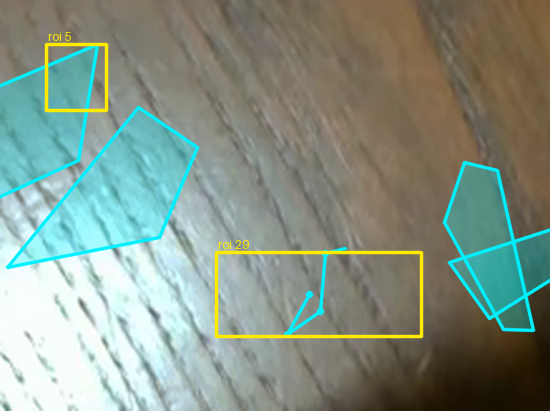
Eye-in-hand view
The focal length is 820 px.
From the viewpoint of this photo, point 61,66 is 0.103 metres away.
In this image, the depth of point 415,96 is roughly 0.093 metres.
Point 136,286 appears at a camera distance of 0.103 metres.
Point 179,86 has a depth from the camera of 0.100 metres.
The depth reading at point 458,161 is 0.092 metres.
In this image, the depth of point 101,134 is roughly 0.103 metres.
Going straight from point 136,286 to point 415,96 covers 0.041 metres.
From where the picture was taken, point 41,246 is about 0.106 metres away.
